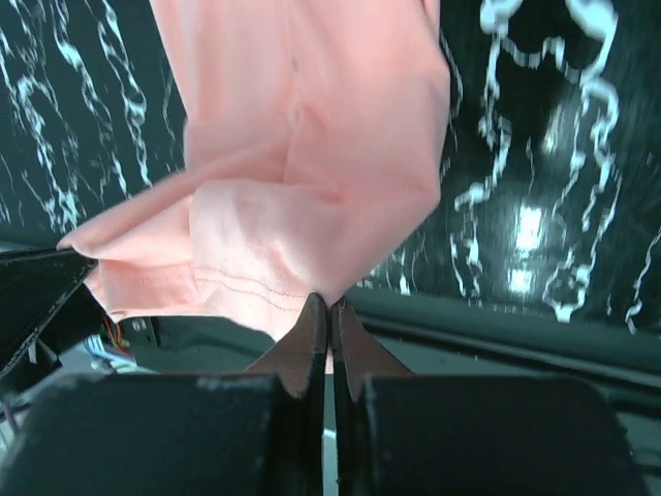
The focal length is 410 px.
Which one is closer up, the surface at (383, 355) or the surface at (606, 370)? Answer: surface at (383, 355)
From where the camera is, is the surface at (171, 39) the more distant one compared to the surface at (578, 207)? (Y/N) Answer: Y
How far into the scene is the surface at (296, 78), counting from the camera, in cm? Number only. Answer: 25.7
